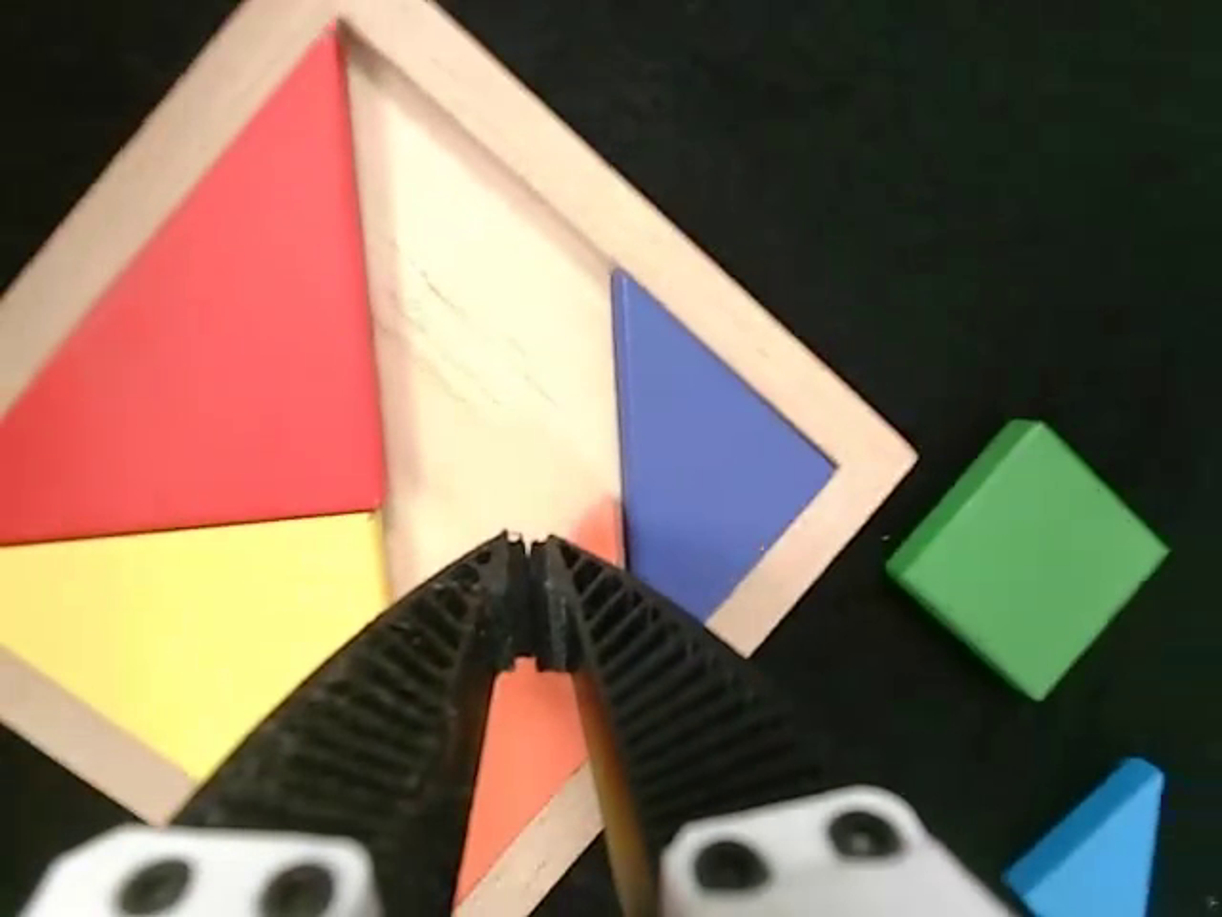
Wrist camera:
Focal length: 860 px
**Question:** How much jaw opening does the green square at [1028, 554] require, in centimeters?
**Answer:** 3.6 centimeters.

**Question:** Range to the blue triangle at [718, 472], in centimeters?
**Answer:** 14.1 centimeters.

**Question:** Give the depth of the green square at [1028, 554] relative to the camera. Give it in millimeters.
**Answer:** 148 millimeters.

